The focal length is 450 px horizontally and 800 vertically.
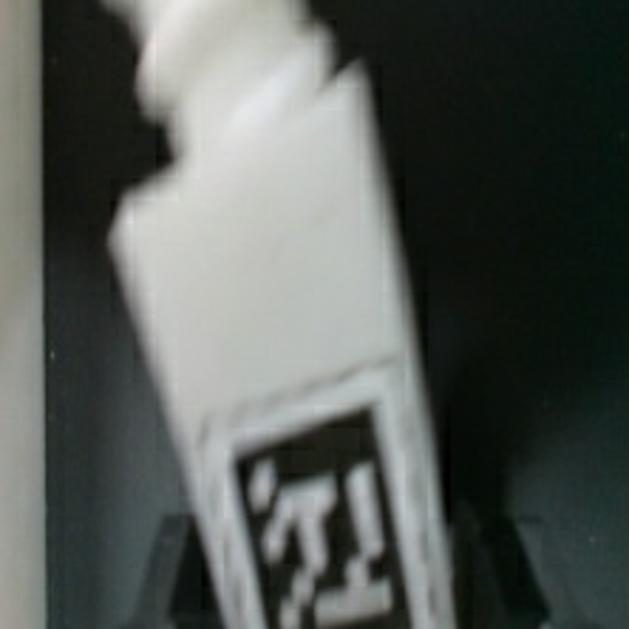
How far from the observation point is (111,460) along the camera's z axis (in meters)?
0.119

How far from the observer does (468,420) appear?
114 mm

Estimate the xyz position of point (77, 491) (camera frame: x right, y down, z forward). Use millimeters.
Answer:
(-63, 27, 121)

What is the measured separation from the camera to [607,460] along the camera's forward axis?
0.368ft

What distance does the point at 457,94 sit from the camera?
0.101m

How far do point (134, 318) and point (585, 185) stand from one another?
0.354ft

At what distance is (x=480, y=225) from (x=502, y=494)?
4.1 centimetres

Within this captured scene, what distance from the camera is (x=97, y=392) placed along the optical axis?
0.379 feet

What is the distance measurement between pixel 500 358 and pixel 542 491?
24mm

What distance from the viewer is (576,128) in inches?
3.93

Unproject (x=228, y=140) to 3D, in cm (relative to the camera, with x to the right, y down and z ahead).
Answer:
(-1.5, -1.7, 7.8)

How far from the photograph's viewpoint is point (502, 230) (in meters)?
0.105

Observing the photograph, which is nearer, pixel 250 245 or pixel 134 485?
pixel 250 245

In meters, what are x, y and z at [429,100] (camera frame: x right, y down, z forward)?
(0.026, -0.027, 0.101)

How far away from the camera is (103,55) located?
10.1 cm

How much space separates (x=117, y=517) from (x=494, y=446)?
100 mm

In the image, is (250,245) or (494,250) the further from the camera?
(494,250)

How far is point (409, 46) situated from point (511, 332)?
46mm

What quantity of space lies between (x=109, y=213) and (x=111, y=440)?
0.034 m

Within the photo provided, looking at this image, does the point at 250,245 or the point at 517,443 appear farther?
the point at 517,443

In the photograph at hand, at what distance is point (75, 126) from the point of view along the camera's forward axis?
0.343ft
